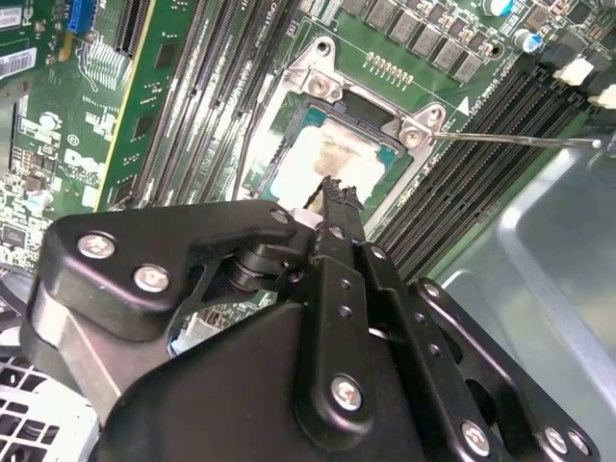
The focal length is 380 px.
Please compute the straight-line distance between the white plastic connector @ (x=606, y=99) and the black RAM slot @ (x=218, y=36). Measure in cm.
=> 15 centimetres.
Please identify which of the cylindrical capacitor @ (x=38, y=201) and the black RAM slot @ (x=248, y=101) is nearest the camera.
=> The black RAM slot.
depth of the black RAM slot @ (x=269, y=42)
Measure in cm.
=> 15 centimetres.
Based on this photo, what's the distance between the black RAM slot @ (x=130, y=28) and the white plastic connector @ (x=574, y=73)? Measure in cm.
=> 17 centimetres.
